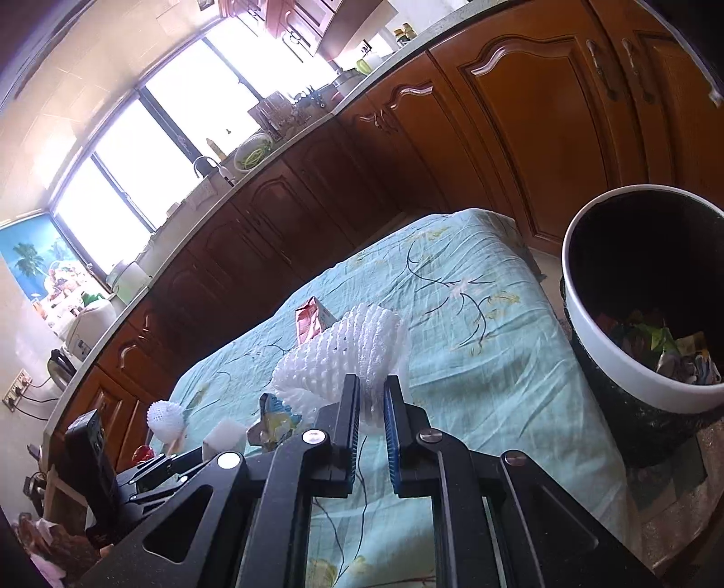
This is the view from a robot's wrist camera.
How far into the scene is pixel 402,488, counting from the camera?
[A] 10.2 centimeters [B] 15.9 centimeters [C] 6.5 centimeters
[C]
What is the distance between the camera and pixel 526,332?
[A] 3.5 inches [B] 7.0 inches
[B]
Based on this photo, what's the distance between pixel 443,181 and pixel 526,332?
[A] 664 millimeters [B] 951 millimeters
[B]
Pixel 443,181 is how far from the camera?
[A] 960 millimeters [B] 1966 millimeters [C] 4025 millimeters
[A]
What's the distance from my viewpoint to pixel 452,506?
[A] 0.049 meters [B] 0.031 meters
[A]
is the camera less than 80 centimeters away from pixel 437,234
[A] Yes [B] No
[A]
